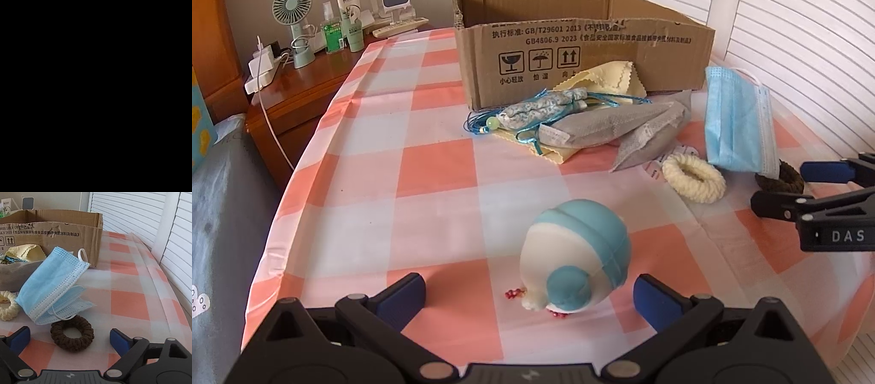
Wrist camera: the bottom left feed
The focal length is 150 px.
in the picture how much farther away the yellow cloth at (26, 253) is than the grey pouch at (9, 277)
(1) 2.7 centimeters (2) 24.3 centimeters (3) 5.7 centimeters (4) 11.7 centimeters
3
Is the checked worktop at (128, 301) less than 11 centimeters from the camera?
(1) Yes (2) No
2
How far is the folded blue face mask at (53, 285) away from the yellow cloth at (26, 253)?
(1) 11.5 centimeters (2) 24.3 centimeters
1
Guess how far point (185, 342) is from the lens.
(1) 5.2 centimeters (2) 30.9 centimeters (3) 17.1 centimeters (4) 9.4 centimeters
3
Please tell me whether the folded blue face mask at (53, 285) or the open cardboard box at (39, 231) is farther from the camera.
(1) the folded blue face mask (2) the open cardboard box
2
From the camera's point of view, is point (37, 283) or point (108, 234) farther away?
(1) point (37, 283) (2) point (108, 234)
2
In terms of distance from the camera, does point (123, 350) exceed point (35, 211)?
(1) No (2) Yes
1
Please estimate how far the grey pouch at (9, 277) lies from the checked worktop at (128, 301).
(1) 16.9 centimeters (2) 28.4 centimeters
1
